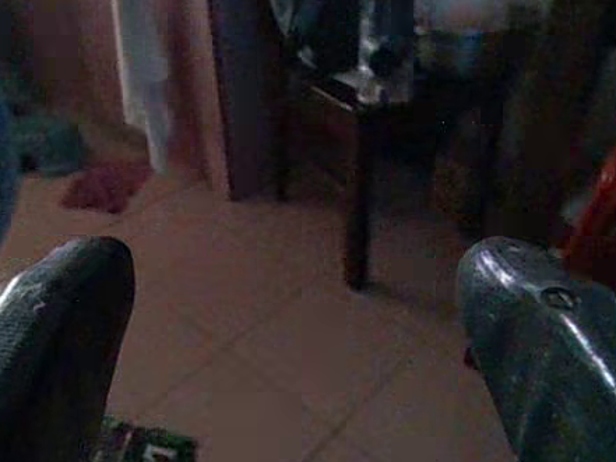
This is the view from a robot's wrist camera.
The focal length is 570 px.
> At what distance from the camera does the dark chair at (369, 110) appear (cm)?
About 91.6 centimetres
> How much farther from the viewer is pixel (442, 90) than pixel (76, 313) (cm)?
About 95.0 centimetres
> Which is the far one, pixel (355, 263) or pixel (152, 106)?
Pixel (152, 106)
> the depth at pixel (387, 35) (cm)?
About 87.7 centimetres
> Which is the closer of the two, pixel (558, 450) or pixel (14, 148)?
Pixel (558, 450)
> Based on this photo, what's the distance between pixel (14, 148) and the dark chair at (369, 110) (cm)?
About 60.7 centimetres
